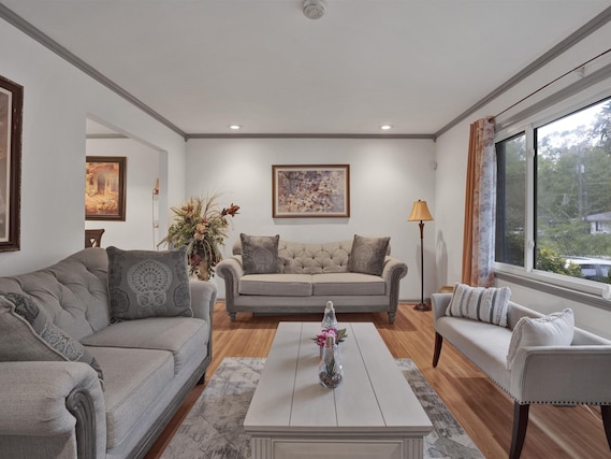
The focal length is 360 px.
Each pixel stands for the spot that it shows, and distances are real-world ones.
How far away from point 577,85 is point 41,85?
3.84 metres

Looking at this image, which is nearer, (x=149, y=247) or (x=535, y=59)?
(x=535, y=59)

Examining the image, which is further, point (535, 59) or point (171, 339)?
point (535, 59)

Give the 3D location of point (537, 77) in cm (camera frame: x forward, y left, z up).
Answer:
(297, -194, 126)

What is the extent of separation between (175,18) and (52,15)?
2.63 ft

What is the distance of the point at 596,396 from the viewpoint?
5.66ft

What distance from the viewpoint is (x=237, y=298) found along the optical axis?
4318 mm

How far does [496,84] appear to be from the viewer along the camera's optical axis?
345cm

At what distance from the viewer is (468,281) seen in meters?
3.79

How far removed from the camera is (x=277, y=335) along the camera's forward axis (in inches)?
98.0

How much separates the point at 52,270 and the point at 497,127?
4014mm

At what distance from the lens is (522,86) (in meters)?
3.18

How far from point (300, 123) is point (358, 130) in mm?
908

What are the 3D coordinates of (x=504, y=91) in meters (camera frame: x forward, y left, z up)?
(3.48, -1.94, 1.34)

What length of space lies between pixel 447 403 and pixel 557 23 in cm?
264

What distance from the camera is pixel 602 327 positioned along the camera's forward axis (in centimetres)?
230

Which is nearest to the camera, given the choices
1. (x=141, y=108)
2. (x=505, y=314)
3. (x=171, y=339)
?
(x=171, y=339)

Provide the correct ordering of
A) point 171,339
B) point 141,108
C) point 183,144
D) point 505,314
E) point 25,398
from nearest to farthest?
point 25,398 → point 171,339 → point 505,314 → point 141,108 → point 183,144

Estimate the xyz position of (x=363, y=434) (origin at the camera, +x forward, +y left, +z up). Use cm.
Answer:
(136, -22, -78)

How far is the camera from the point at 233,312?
4.35 m

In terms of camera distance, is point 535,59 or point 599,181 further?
point 535,59

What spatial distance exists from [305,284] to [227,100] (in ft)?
7.40

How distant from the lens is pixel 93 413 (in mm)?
1281
